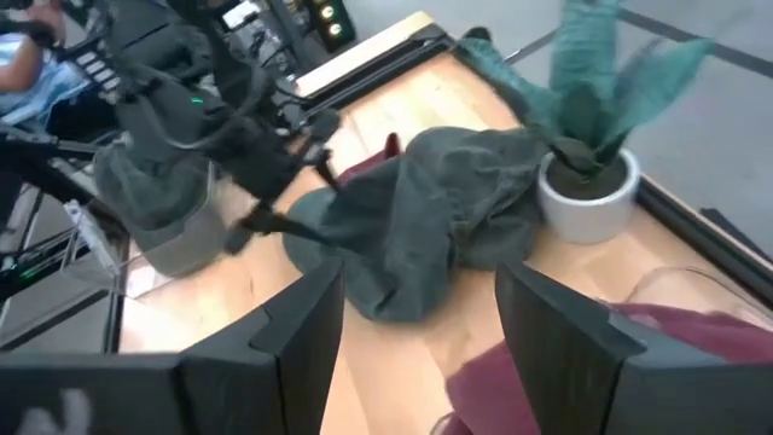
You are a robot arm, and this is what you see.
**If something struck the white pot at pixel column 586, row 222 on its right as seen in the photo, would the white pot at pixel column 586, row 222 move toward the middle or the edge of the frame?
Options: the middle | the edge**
the middle

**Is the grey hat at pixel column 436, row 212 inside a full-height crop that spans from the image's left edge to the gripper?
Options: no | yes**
no

